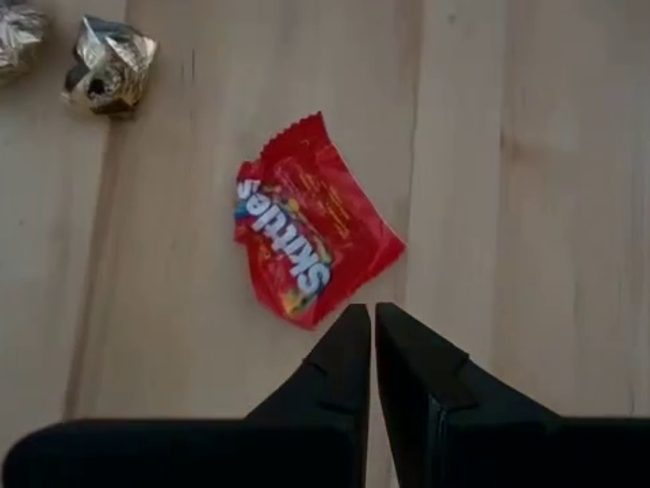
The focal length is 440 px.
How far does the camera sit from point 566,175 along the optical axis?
0.229m

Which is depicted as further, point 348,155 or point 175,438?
point 348,155

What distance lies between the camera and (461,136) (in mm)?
219

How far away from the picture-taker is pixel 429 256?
209mm

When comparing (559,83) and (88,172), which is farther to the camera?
(559,83)

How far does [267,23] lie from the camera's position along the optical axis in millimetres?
205

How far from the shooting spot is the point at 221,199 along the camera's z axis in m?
0.193

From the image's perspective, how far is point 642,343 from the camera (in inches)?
8.94

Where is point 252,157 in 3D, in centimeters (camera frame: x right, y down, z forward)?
(-3.3, -3.9, 19.7)

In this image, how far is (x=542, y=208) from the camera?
8.81 inches

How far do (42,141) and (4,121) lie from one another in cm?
1.6

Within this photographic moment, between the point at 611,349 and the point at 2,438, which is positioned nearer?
the point at 2,438

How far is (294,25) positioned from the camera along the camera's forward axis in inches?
8.18

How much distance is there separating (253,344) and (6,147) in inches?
5.13

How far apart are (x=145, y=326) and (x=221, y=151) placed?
0.082 metres

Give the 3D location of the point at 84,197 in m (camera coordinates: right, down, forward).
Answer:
(-0.100, -0.019, 0.182)

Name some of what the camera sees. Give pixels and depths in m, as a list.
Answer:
- red packet (313,239): 0.181 m

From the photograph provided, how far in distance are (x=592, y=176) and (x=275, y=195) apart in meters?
0.172
